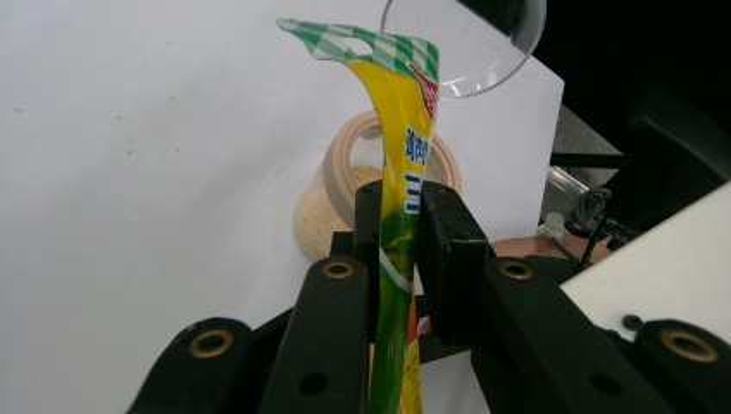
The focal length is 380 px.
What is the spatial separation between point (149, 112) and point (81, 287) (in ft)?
0.40

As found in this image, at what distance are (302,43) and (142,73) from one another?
13.4cm

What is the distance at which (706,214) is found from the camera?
0.342 feet

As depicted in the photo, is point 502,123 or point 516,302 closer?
point 516,302

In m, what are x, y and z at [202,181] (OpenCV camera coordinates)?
(-0.111, -0.017, 0.254)

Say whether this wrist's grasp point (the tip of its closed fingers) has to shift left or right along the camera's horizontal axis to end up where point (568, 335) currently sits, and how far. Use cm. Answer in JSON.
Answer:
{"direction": "right", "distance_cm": 2.1}

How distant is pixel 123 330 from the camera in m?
0.21

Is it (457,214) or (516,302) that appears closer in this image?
(516,302)

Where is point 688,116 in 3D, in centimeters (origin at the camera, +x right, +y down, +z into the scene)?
(36.4, -10.2, 41.8)

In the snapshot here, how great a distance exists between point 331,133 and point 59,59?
0.19 metres

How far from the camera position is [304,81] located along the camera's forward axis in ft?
1.05

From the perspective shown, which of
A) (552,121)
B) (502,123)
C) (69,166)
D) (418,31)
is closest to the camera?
(418,31)

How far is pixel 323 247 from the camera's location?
9.65 inches

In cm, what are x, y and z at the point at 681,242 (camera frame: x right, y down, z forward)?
(8.9, 1.0, 10.4)

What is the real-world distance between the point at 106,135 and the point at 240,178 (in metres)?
0.09

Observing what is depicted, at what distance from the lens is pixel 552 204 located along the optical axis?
1335 millimetres

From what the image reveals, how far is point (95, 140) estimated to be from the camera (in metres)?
0.24

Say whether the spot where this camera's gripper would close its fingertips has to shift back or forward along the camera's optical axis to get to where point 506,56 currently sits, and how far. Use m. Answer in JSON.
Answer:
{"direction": "forward", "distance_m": 0.086}

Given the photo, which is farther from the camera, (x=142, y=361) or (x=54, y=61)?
(x=54, y=61)

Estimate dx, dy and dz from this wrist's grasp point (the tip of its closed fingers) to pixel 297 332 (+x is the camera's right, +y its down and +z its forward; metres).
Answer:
(-0.020, 0.018, -0.053)

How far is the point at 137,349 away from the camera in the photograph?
0.673 feet

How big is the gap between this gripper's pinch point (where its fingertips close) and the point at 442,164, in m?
0.12

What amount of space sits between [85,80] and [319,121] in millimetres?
163

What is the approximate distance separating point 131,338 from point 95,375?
2.2 centimetres

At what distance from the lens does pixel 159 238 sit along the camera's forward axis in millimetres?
231

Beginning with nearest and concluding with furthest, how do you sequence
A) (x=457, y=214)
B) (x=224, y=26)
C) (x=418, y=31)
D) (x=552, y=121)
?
(x=457, y=214), (x=418, y=31), (x=224, y=26), (x=552, y=121)

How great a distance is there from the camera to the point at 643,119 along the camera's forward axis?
1.285 ft
